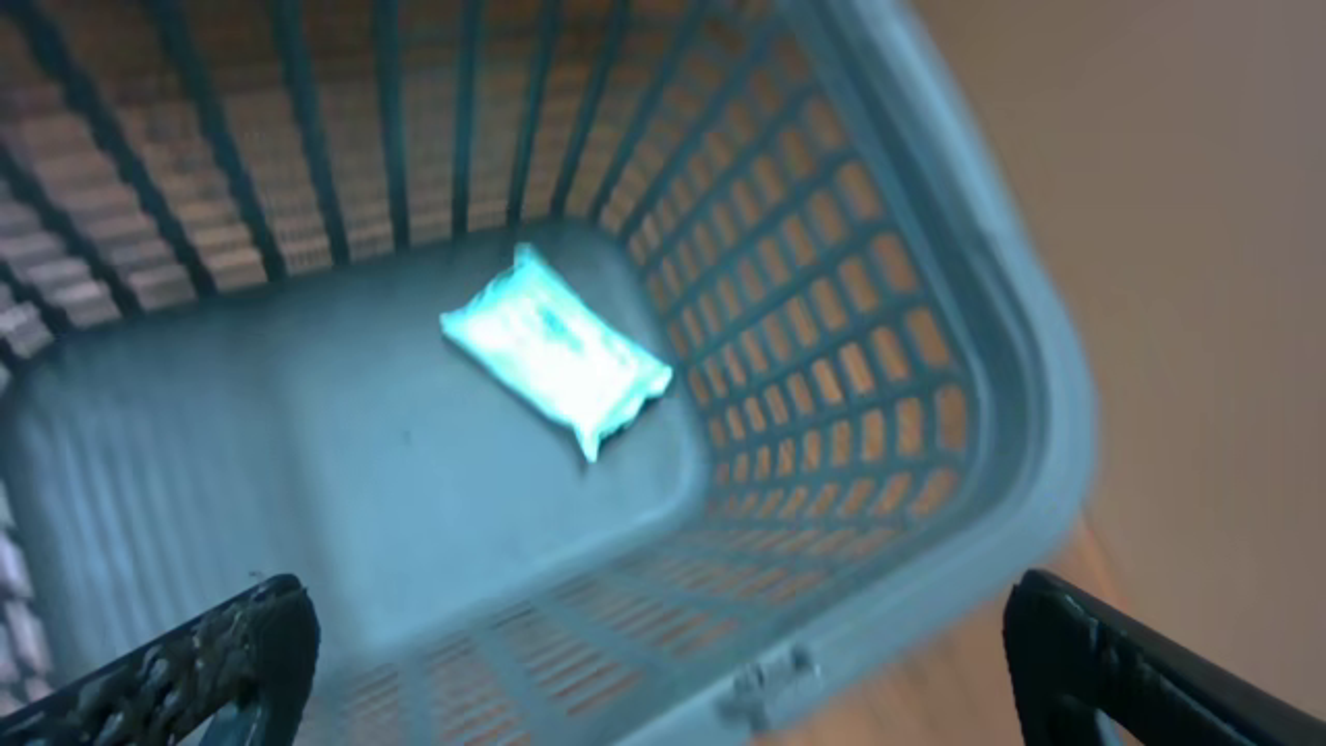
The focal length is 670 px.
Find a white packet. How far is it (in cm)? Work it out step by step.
Location: (545, 345)
Endpoints: (485, 288), (633, 418)
Size in pixels = √((633 - 485)² + (418 - 288)²) = 197 px
Actual size ≈ 12.4 cm
Depth = focal length · actual size / size in pixels = 670 · 12.4 / 197 = 42.2 cm
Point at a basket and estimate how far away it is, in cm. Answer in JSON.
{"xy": [286, 162], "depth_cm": 31.0}
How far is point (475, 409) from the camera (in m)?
0.413
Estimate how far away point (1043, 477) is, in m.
0.220
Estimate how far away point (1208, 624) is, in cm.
53.3
